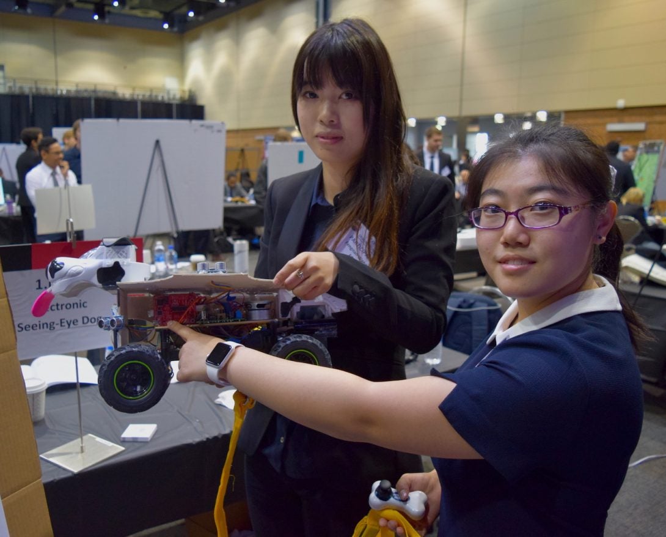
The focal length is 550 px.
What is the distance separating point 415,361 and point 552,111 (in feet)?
26.6

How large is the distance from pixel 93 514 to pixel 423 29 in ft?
37.9

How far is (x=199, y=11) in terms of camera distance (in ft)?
56.9

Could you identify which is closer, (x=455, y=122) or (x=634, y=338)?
(x=634, y=338)

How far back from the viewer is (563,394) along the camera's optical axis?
22.4 inches

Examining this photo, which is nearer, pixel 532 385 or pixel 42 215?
pixel 532 385

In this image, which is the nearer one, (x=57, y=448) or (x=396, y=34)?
(x=57, y=448)

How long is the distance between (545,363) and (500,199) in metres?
0.22

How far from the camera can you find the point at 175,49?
20125 mm

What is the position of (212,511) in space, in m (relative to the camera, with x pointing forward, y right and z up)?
(1.62, -0.36, -0.72)

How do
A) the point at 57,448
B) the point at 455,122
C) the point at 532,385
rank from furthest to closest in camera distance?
1. the point at 455,122
2. the point at 57,448
3. the point at 532,385

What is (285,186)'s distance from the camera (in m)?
1.09

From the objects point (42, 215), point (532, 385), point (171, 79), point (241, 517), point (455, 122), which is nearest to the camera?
point (532, 385)

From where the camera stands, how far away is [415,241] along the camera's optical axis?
925 mm

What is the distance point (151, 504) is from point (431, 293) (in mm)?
1024

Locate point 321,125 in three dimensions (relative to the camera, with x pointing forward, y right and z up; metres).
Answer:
(0.92, -0.02, 0.24)

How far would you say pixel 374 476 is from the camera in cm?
92

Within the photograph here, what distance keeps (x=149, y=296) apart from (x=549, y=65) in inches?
388

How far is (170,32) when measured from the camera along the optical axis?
65.2 feet

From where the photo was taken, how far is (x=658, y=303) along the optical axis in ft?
11.1

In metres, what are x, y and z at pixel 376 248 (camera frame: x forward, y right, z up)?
(0.91, 0.07, 0.03)

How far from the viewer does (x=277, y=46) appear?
15.4 meters

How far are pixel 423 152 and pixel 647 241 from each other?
2856 millimetres
